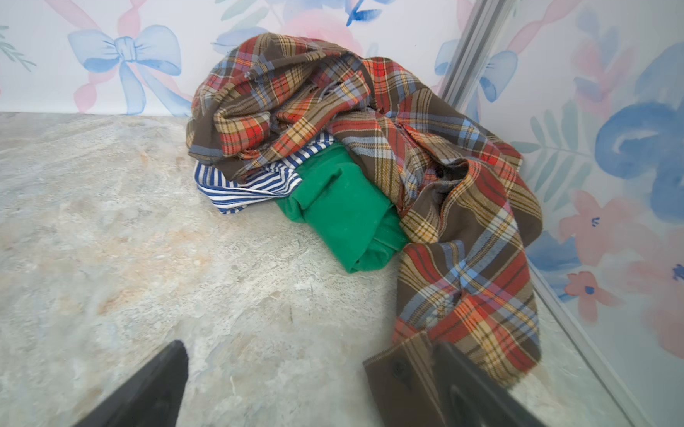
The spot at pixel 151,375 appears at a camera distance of three inches.
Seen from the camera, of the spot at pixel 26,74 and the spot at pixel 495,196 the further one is the spot at pixel 26,74.
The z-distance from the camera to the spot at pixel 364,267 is ten inches.
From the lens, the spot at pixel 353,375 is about eight inches away.
